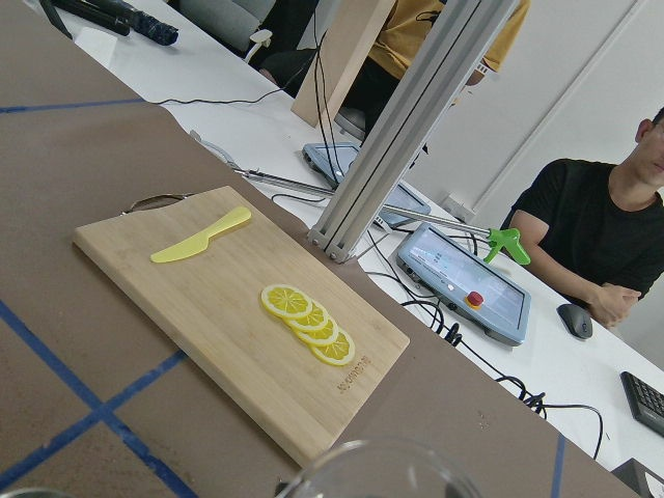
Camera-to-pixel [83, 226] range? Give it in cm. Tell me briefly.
About 49 cm from the camera.
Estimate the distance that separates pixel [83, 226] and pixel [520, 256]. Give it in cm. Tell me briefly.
97 cm
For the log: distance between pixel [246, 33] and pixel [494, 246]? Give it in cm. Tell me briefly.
Estimated: 181 cm.
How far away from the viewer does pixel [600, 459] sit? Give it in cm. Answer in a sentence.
It's roughly 80 cm from the lens.
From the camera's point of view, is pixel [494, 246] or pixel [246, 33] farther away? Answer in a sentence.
That would be pixel [246, 33].
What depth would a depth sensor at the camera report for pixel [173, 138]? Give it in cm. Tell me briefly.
Maybe 73 cm.
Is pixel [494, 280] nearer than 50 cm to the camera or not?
Nope
